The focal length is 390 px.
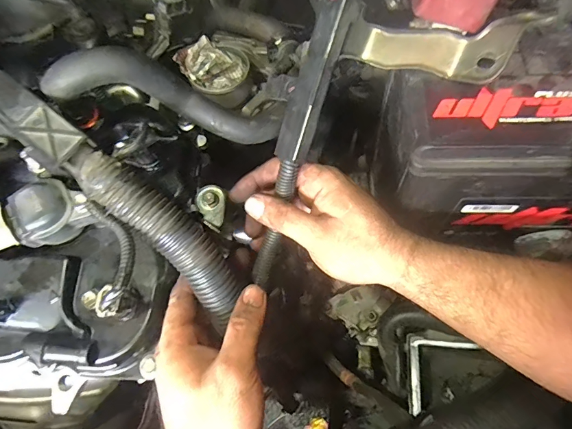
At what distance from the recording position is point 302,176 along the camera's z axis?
0.28 metres

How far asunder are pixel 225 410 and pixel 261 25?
12.88 inches

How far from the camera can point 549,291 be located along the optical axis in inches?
9.44

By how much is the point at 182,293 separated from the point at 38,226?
10.4 cm

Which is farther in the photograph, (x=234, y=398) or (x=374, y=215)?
(x=374, y=215)

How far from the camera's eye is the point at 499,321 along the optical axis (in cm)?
24.6

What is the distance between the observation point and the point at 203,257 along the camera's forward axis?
261mm

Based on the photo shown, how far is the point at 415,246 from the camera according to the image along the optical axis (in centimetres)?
26.7

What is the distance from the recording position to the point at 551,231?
0.32m

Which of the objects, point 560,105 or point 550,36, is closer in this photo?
point 560,105

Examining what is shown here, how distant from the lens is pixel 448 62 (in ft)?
0.79

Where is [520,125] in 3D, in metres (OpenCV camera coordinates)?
(0.139, -0.052, 0.228)

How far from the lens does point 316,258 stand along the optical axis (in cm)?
27.2

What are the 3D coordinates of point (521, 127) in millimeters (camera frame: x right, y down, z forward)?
(139, -51, 227)

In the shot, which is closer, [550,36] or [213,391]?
[213,391]

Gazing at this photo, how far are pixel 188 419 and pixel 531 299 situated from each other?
0.22 m

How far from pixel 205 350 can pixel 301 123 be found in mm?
160

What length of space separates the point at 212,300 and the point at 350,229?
10.7cm

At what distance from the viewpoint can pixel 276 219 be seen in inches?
10.71

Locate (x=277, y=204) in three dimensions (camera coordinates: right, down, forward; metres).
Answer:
(-0.006, -0.007, 0.275)

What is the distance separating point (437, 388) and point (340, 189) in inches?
11.99
